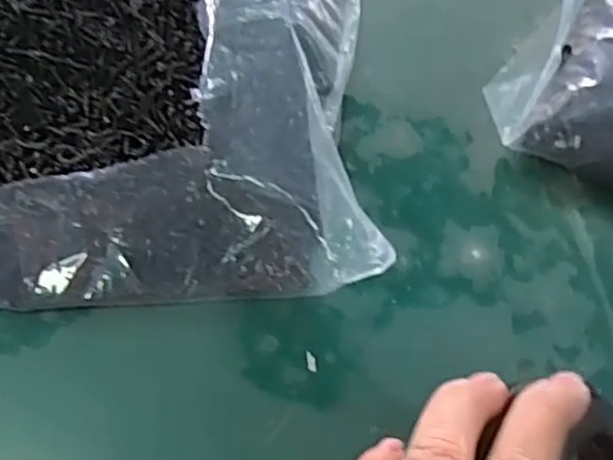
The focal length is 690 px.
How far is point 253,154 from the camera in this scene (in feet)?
0.96

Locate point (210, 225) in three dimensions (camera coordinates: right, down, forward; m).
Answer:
(-0.041, -0.002, 0.290)

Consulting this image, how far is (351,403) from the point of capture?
0.937 ft

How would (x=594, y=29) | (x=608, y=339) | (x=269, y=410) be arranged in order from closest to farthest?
(x=269, y=410) → (x=608, y=339) → (x=594, y=29)

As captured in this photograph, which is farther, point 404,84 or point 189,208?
point 404,84

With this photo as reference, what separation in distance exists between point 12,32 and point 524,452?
0.901 ft

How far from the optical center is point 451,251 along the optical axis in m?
0.32

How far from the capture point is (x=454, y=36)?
14.48 inches

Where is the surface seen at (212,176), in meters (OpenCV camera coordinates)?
(-0.039, -0.022, 0.285)

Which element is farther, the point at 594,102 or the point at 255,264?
the point at 594,102

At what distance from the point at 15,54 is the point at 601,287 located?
0.28 metres

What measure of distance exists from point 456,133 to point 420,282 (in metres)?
0.08

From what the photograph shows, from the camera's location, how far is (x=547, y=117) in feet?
1.06

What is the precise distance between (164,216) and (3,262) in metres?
0.07

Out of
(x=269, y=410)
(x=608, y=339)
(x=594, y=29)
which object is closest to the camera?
(x=269, y=410)

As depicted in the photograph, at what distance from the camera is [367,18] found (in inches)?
14.30

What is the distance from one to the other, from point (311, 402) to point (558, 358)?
10.4 centimetres

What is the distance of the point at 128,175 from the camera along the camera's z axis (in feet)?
0.94

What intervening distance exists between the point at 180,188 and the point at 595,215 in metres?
0.18

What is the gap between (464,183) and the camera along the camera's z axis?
333mm

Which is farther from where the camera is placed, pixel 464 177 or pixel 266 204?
pixel 464 177

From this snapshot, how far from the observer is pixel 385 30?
363 millimetres

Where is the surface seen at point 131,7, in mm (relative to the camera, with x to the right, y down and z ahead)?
(-81, -102, 319)
